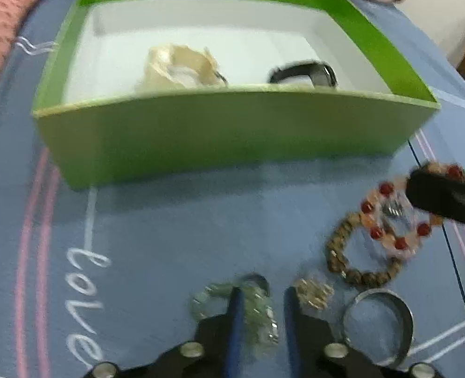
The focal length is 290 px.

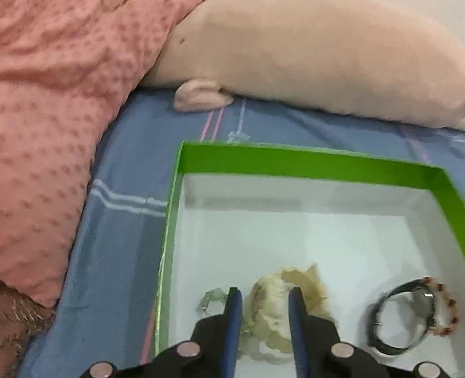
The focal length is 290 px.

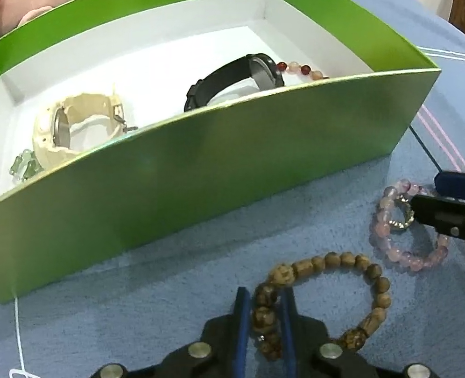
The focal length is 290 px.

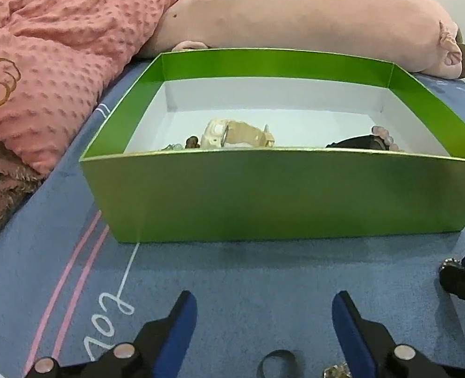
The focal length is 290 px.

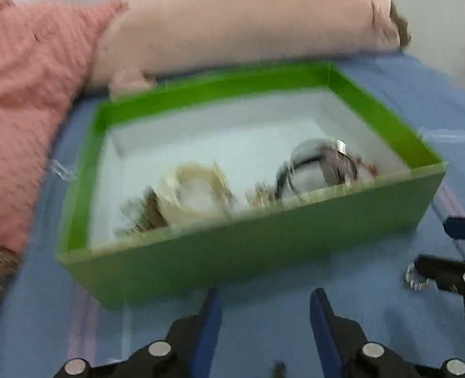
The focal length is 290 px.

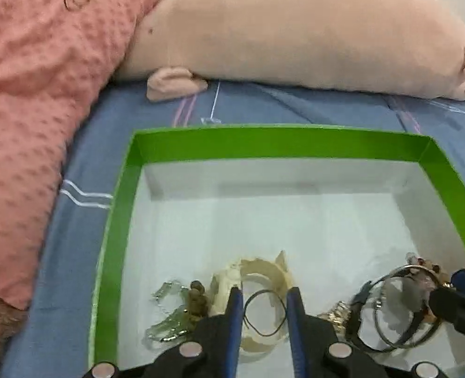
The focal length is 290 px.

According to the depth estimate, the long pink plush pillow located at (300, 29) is 14 inches from the camera.
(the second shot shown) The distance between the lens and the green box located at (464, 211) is 9 inches.
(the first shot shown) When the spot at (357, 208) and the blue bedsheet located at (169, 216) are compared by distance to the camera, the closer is the blue bedsheet located at (169, 216).
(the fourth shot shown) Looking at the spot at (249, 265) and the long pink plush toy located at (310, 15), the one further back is the long pink plush toy located at (310, 15).
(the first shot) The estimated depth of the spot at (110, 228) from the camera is 6 inches.
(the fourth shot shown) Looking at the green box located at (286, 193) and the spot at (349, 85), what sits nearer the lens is the green box located at (286, 193).
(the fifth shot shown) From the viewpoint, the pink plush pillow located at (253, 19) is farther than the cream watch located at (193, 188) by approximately 6 inches.
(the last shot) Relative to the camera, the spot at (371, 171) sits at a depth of 10 inches.
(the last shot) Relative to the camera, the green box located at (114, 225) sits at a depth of 6 inches.
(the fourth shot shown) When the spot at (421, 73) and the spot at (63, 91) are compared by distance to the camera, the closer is the spot at (63, 91).
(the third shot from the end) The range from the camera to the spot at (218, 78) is 12 inches.
